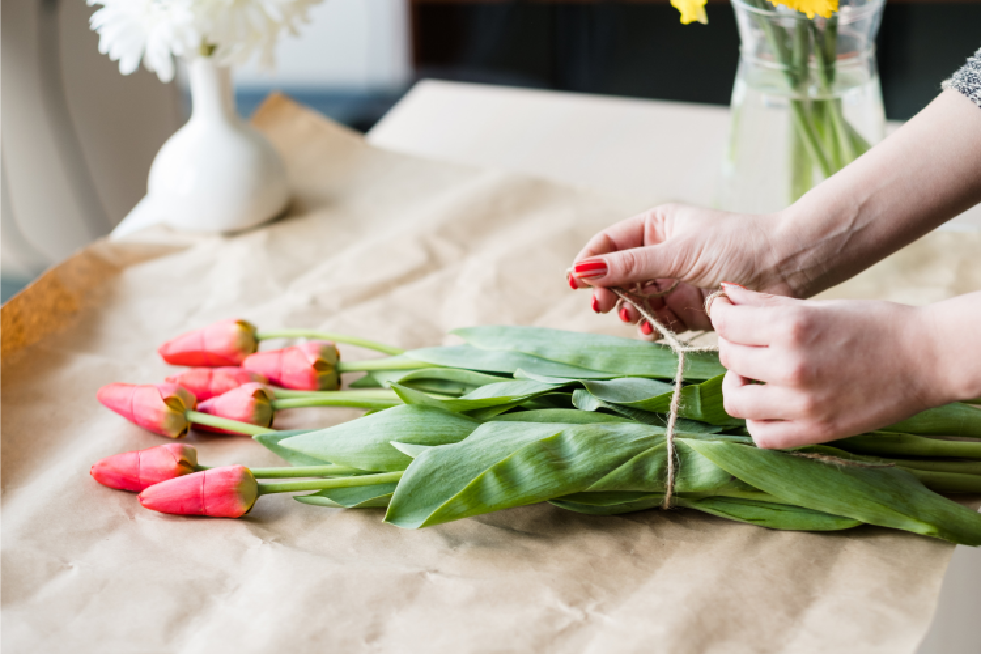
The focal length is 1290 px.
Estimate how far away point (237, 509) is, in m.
0.70
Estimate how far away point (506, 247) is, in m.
1.02
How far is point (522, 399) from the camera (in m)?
0.73
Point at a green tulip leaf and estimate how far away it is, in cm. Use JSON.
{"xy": [591, 352], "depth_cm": 75.0}
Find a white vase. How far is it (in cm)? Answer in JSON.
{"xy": [216, 164], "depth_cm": 101.1}
